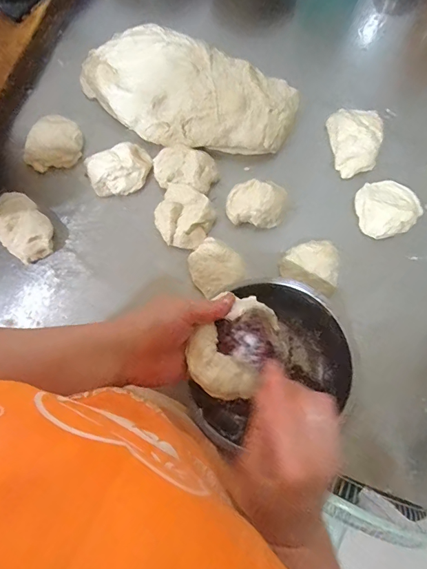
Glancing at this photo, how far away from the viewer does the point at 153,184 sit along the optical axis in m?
0.574

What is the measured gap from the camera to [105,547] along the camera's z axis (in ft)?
0.574

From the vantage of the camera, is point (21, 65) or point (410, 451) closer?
point (410, 451)

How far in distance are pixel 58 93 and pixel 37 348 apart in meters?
0.448

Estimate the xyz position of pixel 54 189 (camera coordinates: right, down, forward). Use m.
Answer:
(-0.233, -0.139, 0.584)

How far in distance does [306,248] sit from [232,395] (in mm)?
231

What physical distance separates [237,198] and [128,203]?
157 millimetres

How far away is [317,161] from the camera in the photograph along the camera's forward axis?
0.584 metres

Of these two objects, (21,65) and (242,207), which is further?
(21,65)

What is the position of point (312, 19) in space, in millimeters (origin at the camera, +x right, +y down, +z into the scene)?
(181, -484, 730)

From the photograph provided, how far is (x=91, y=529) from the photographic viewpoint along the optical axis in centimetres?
17.9

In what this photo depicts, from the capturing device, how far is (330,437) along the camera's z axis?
32.3 cm

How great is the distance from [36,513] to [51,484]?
0.015 metres

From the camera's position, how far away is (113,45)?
0.583 m

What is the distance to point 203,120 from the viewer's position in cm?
54.7

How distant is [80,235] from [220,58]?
1.051 ft

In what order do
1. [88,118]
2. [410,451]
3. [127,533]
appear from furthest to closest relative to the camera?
[88,118], [410,451], [127,533]

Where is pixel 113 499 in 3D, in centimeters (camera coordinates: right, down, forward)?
(-4.9, 10.6, 19.7)

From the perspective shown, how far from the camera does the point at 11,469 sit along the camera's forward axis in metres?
0.192

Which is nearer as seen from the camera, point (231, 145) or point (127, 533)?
point (127, 533)

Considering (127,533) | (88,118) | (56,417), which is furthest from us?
(88,118)

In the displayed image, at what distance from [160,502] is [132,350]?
0.164 metres

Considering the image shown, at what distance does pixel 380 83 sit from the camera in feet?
2.490
